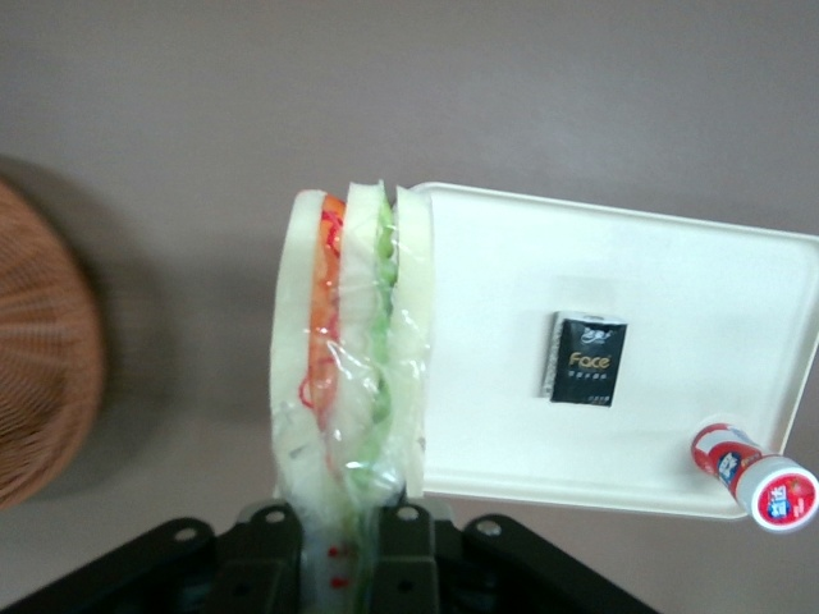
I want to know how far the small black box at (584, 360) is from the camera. The depth is 39.1 cm.
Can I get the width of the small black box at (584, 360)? Just about 5.4 cm.
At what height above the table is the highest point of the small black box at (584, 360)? It reaches 3.6 cm.
